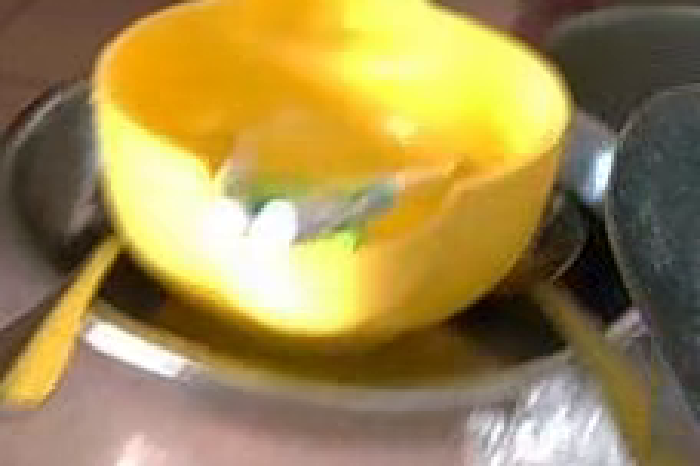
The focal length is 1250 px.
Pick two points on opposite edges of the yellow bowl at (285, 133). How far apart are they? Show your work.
True span ≈ 10.5 cm
Endpoints: (112, 47), (519, 250)
Span in pixels = √((519 − 112)² + (250 − 47)²) = 455 px
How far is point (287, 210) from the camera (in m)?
0.239
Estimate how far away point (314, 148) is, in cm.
31.9
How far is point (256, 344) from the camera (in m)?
0.253
